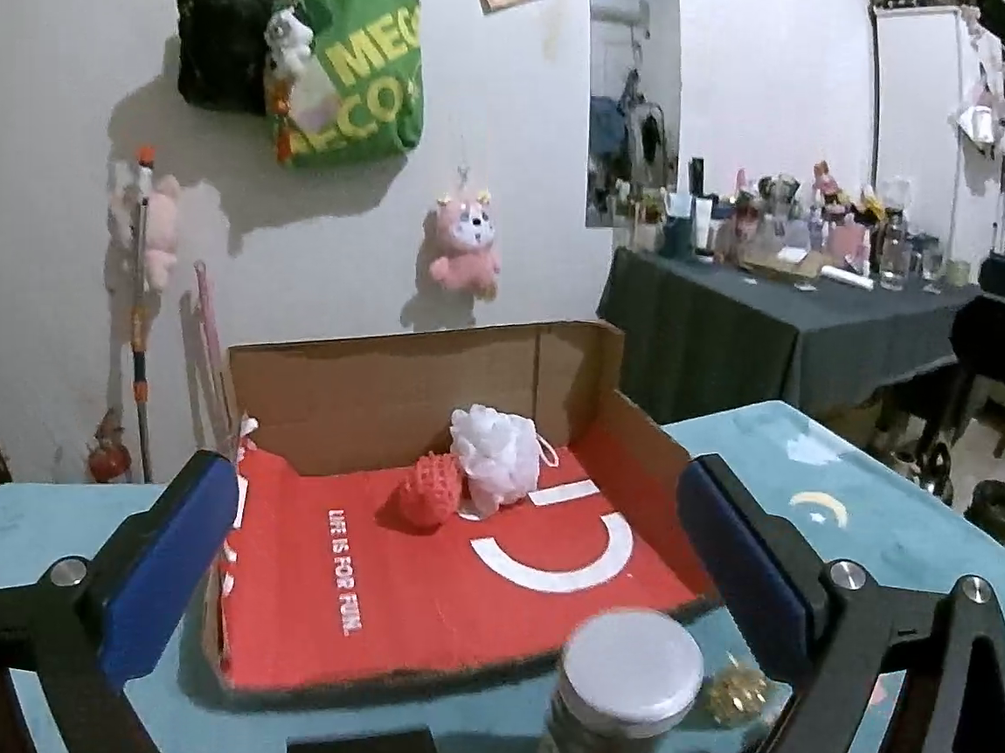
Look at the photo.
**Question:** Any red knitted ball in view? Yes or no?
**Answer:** Yes.

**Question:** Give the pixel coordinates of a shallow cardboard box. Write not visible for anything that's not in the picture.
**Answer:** column 582, row 376

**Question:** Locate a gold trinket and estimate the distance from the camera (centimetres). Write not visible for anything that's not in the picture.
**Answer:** column 737, row 695, 21.8 cm

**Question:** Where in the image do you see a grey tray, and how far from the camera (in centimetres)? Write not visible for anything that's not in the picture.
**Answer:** not visible

